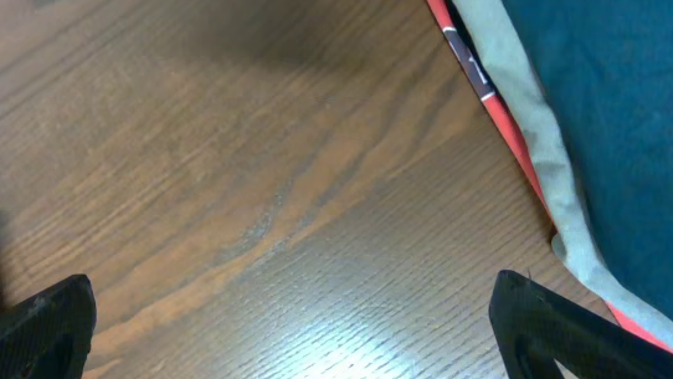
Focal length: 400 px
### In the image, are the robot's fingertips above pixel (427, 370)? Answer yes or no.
Yes.

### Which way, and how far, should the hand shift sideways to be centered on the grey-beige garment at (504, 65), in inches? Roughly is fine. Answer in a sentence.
My estimate is 4 inches right.

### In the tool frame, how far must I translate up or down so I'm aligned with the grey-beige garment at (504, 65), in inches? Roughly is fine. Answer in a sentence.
It's 1 inch up in the gripper's frame.

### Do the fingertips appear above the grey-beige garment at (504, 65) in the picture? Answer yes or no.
No.

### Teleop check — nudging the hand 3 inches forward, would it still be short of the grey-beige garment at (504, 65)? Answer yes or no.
Yes

